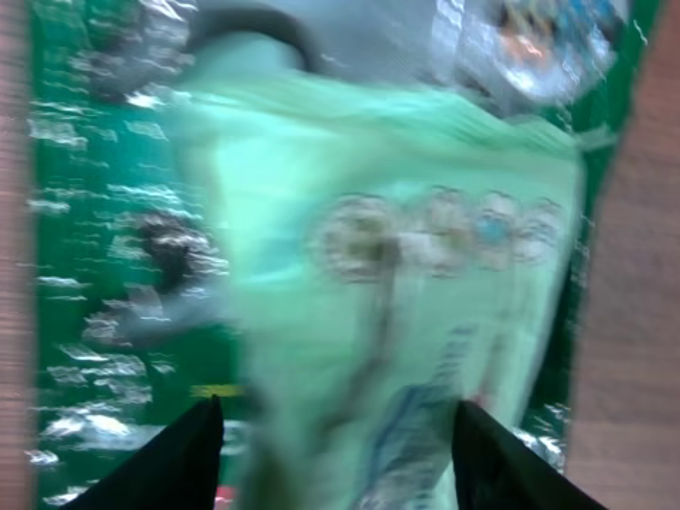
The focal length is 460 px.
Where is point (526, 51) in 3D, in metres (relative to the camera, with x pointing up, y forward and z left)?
(0.050, 0.113, -0.046)

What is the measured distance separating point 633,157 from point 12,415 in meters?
0.176

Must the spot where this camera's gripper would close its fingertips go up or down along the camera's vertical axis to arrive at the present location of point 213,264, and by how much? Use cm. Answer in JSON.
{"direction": "up", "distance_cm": 3.2}

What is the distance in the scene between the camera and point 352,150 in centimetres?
10.0

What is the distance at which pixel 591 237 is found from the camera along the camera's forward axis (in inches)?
4.97

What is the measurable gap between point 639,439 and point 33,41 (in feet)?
0.645

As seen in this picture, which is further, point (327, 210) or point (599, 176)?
point (599, 176)

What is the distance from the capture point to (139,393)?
4.48 inches

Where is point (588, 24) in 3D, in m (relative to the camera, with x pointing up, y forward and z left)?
(0.058, 0.114, -0.062)

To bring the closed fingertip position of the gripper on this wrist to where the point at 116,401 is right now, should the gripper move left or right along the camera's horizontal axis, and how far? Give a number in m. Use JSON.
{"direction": "left", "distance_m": 0.055}

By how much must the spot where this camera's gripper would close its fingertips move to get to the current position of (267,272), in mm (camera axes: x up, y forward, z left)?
(31, 10, 16)

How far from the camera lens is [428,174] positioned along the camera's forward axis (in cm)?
10.2

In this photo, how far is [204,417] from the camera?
0.084 m

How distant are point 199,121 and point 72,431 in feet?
0.278

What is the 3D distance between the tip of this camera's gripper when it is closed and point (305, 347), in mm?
19

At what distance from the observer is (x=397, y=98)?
0.331ft

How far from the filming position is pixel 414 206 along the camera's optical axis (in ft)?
0.334

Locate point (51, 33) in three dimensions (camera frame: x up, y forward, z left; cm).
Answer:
(4.9, 9.9, 6.3)

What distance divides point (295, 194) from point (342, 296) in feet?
0.082

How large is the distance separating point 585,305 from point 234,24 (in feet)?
0.387

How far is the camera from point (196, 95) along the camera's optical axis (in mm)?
101

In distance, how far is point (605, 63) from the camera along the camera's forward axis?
0.117m

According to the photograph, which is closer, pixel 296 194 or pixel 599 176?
pixel 296 194

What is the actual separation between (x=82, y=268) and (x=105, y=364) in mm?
24

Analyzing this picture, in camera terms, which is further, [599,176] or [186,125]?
[599,176]
